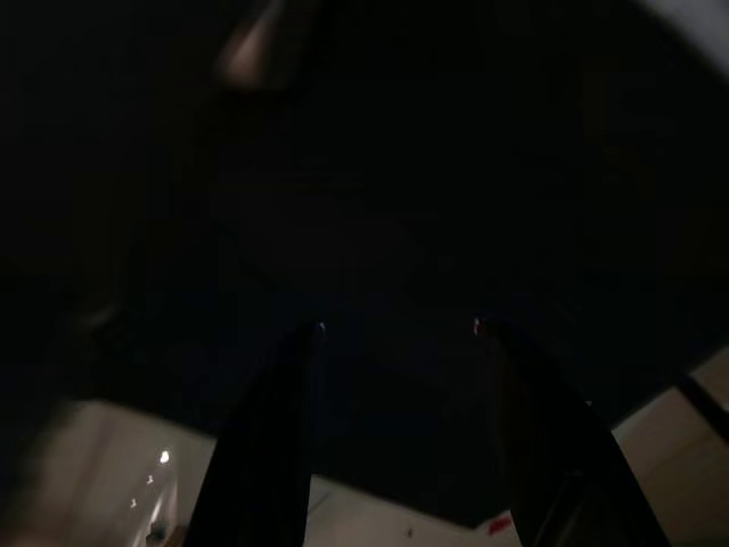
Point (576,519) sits 7.2 cm from the camera.
